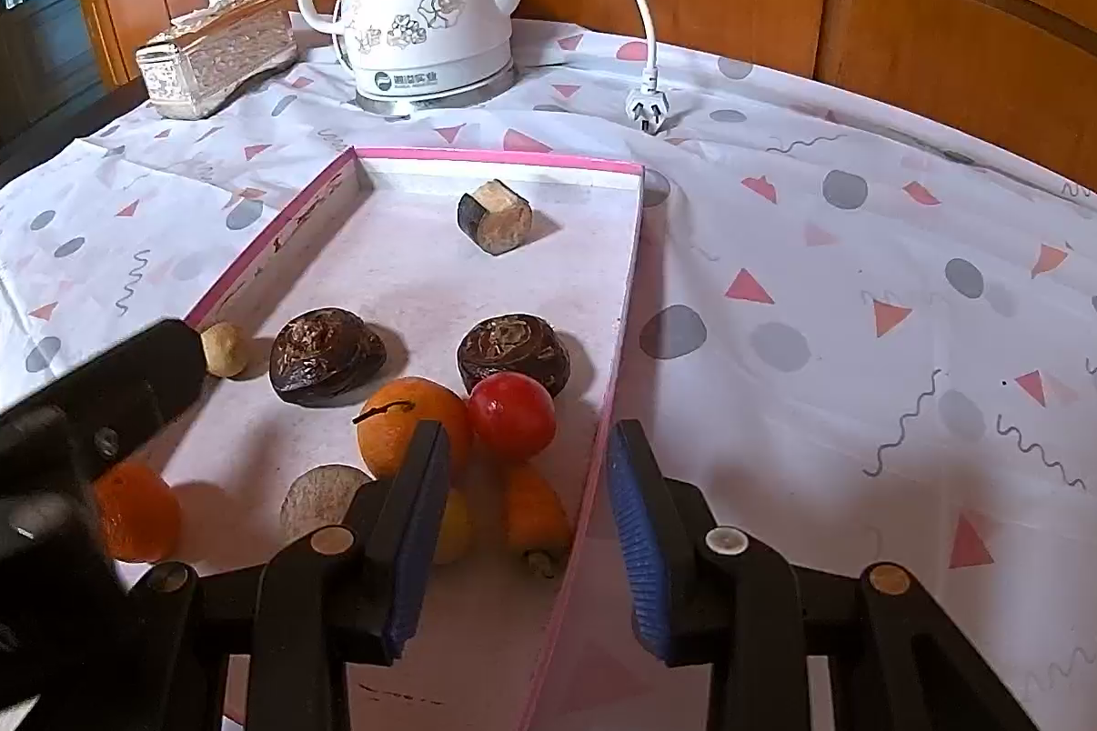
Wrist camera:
The vertical direction in the picture that takes the yellow fruit located at (x=456, y=534) to the tomato located at (x=511, y=411) is up.
toward the pink-rimmed tray located at (x=369, y=238), the camera-relative depth direction for the tomato located at (x=511, y=411): farther
the depth move for the pink-rimmed tray located at (x=369, y=238) to reach the yellow fruit located at (x=456, y=534), relative to the camera, is closer
The vertical direction in the picture that takes the pink-rimmed tray located at (x=369, y=238) to the yellow fruit located at (x=456, y=534) is down.
